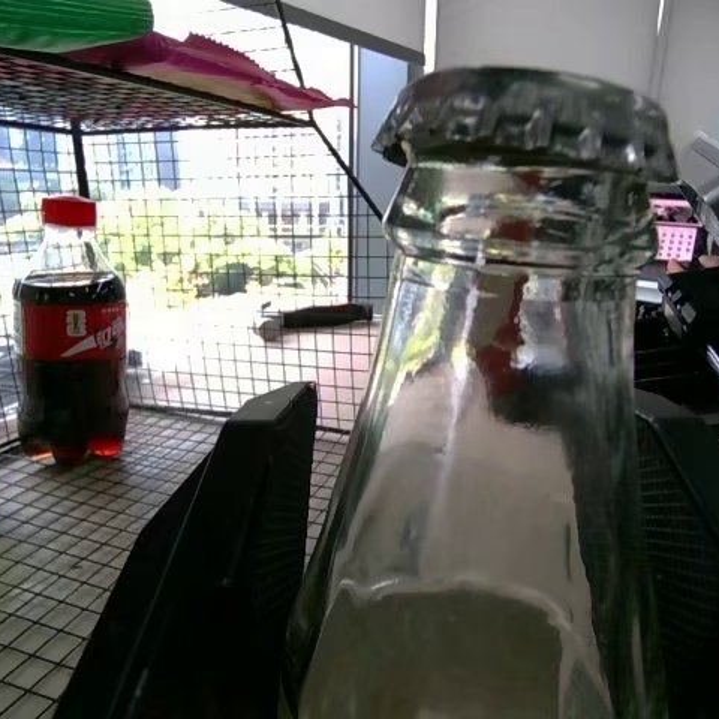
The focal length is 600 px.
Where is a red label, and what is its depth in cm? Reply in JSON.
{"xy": [59, 333], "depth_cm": 33.5}
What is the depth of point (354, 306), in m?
0.73
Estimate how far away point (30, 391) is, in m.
0.35
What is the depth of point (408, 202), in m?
0.07
